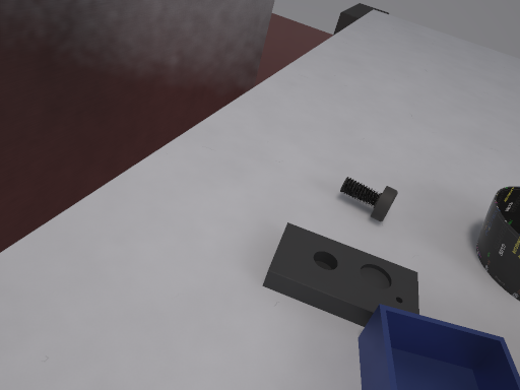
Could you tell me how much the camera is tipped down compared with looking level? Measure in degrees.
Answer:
35 degrees.
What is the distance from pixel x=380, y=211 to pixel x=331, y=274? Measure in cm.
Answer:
10 centimeters.
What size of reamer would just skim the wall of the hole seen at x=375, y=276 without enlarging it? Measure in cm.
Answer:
2 centimeters.
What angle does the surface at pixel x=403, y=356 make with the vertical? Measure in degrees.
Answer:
89 degrees.
